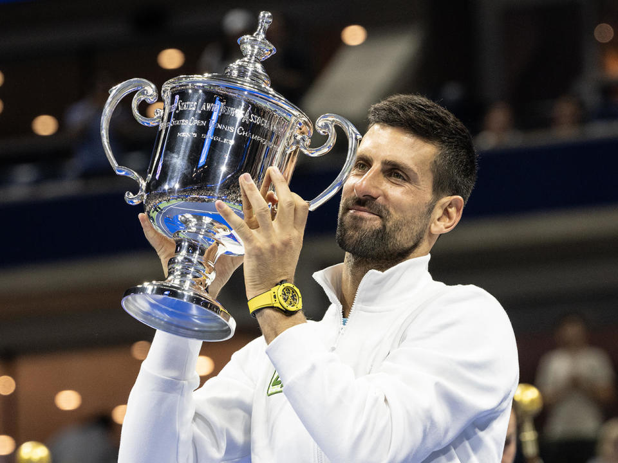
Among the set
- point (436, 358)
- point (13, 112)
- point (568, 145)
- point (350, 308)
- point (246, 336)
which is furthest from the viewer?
point (13, 112)

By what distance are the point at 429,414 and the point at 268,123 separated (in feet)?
2.63

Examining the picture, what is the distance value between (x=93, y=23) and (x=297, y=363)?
18.2 metres

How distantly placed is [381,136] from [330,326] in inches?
18.8

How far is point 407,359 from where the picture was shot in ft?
12.0

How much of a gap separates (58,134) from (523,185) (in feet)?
20.6

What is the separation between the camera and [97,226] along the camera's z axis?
14.7 meters

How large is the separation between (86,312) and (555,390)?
270 inches

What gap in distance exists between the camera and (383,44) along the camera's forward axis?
69.2 feet

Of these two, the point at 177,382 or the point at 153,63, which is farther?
the point at 153,63

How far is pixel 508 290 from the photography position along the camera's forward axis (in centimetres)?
1642

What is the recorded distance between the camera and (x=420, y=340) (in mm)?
3756

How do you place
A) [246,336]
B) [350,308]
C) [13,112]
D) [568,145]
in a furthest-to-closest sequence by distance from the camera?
1. [13,112]
2. [246,336]
3. [568,145]
4. [350,308]

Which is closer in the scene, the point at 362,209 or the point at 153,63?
the point at 362,209

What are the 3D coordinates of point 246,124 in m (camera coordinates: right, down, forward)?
(-0.13, -0.23, 3.86)

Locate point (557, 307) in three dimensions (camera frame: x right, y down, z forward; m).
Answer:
(2.24, 0.68, 16.39)

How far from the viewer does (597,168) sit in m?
13.4

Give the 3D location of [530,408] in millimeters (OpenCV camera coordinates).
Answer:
(683, 547, 5605)

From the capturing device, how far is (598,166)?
13367 millimetres

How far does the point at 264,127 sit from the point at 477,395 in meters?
0.75

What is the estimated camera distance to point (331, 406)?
3385 millimetres

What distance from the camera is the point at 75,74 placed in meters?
21.2
